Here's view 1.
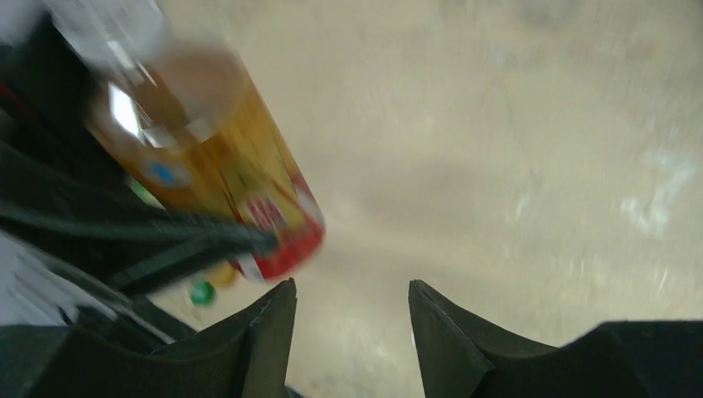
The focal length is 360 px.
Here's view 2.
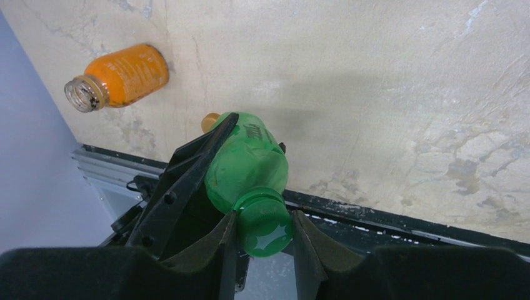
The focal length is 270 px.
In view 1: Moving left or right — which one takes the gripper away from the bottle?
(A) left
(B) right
B
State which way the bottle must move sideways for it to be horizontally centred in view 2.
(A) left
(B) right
B
